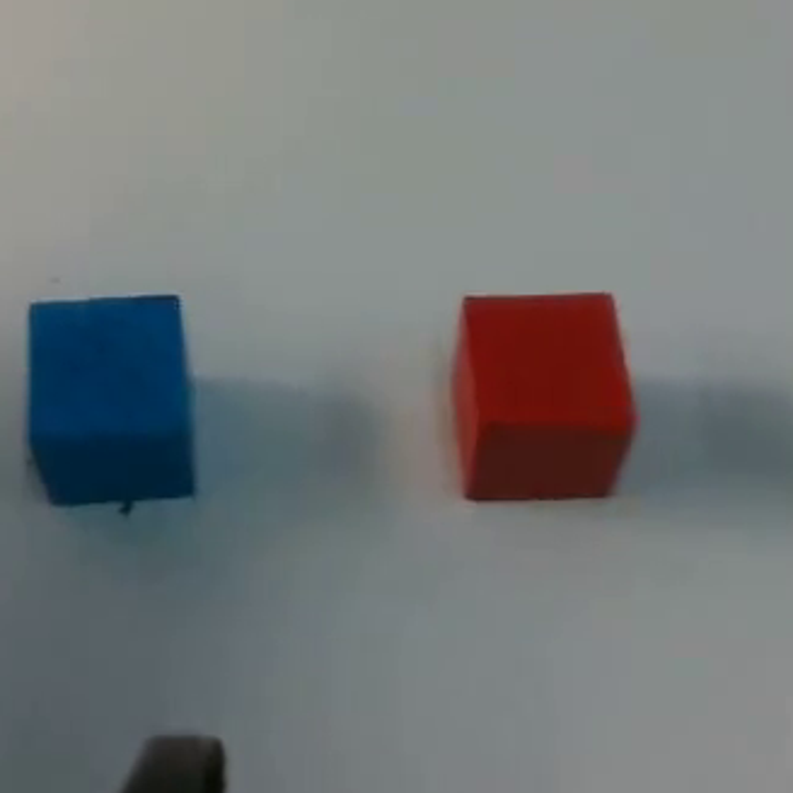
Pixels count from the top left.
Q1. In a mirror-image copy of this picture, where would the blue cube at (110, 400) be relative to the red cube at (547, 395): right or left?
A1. right

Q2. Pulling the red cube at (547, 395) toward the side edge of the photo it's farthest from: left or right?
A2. left

